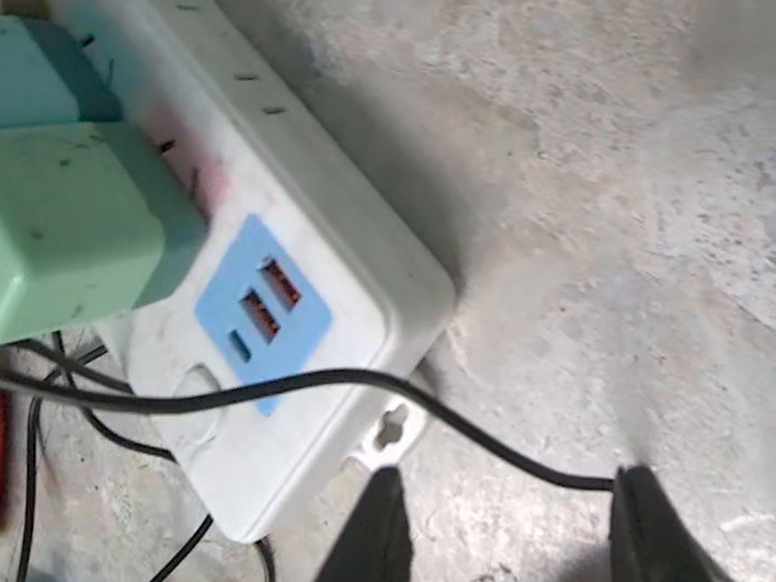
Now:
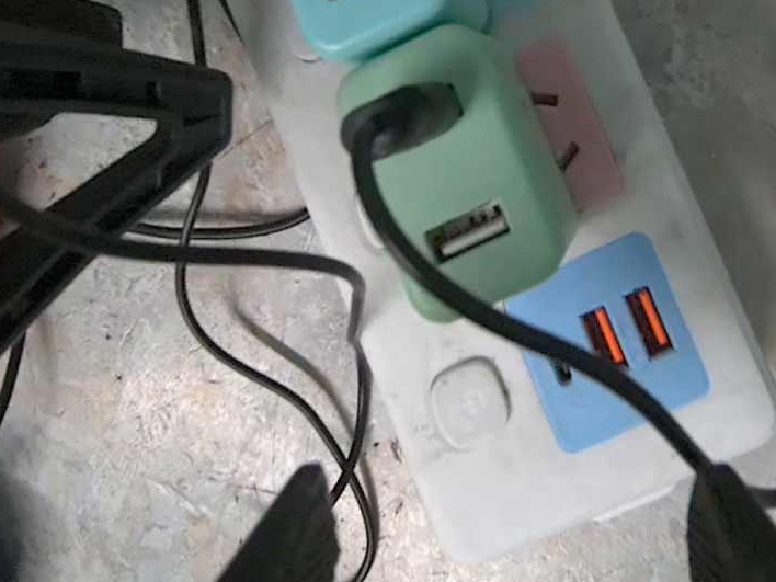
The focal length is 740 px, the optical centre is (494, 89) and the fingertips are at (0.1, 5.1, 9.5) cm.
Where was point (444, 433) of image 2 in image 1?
[191, 437]
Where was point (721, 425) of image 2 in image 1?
[351, 346]
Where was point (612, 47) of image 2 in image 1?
[185, 82]
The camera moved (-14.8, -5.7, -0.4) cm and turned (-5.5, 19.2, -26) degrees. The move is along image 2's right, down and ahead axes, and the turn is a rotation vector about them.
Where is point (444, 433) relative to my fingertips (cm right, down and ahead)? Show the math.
In image 1: (191, 437)
Lens distortion: small
Corrected for the turn = (191, 437) rotated by (5.5, -19.2, 26) degrees = (-283, 168)
Disparity in x = -283 - 444 = -727 px
Pixels from centre = -283 - 494 = -777 px
Depth = (focal length * move right - pixels from centre * move ahead) / disparity = (740 * (-14.8) - (-777) * (-0.4)) / (-727) = (-10952 - 310.8) / (-727) = -11262.8 / (-727) = 15.5 cm
Right of the camera ~ -1.1 cm
Down from the camera ~ 6.7 cm
Offset = (right, down, depth) - fingertips = (-1.1, 6.7, 15.5) - (0.1, 5.1, 9.5) = (-1.2, 1.6, 6.0) cm
Between the fingers? no
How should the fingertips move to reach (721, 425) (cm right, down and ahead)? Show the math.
In image 1: (351, 346)
Lens distortion: small
Corrected for the turn = (351, 346) rotated by (5.5, -19.2, 26) degrees = (-21, 145)
Disparity in x = -21 - 721 = -742 px
Pixels from centre = -21 - 494 = -515 px
Depth = (focal length * move right - pixels from centre * move ahead) / disparity = (740 * (-14.8) - (-515) * (-0.4)) / (-742) = (-10952 - 206) / (-742) = -11158 / (-742) = 15.0 cm
Right of the camera ~ 4.6 cm
Down from the camera ~ 6.4 cm
Offset = (right, down, depth) - fingertips = (4.6, 6.4, 15.0) - (0.1, 5.1, 9.5) = (4.5, 1.3, 5.5) cm
Between the fingers? no
